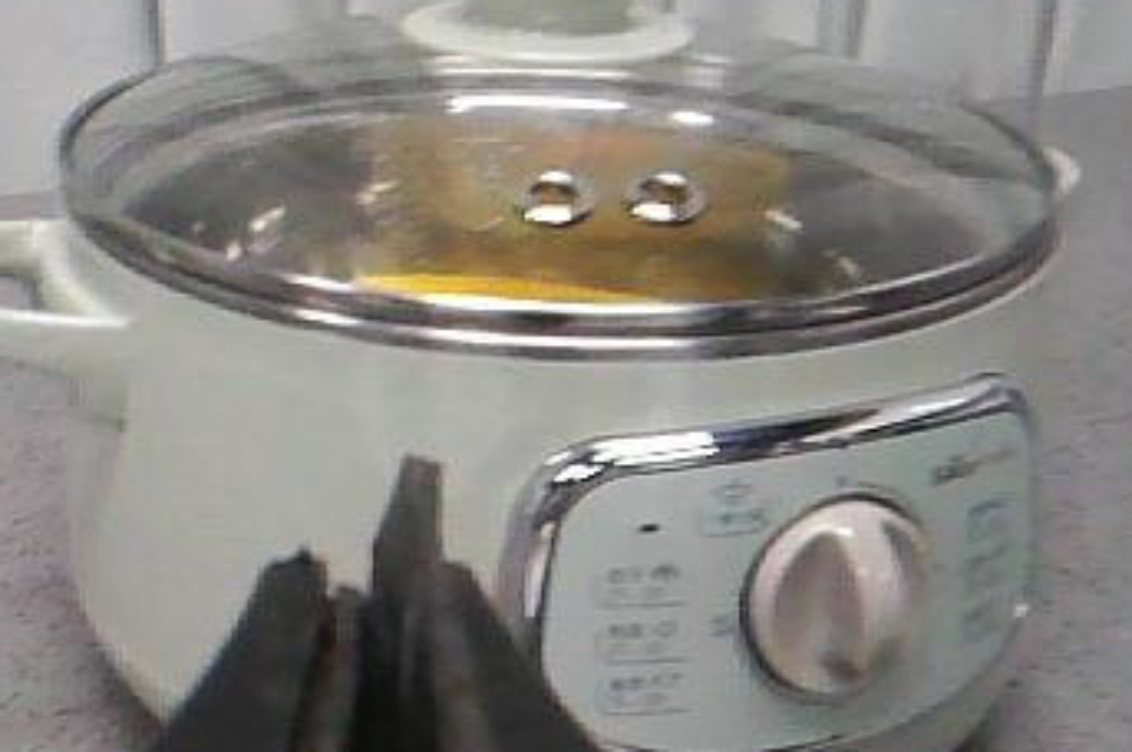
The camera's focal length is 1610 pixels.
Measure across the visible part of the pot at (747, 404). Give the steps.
True size ≈ 23.4 cm
Edge pixels: (35, 221), (1030, 471)
Size in pixels = √((1030 - 35)² + (471 - 221)²) = 1026 px
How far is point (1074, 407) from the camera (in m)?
0.598
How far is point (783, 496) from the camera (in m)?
0.301
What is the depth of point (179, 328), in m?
0.328
